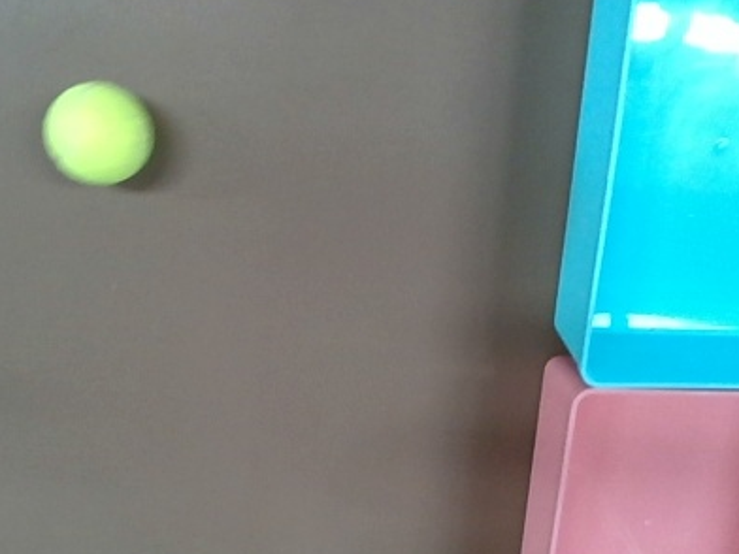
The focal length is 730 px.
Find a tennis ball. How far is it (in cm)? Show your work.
Pixel: (97, 123)
Opposite edges: (61, 170), (134, 97)
Apparent size = sqrt((134 - 61)^2 + (170 - 97)^2) = 103 px
Real size: about 7.1 cm
Distance from the camera = focal length * real size / apparent size = 730 * 7.1 / 103 = 50.3 cm
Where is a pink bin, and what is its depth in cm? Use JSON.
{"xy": [694, 519], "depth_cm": 65.5}
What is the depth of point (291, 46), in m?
0.52
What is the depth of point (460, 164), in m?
0.55
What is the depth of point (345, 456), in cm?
62.0
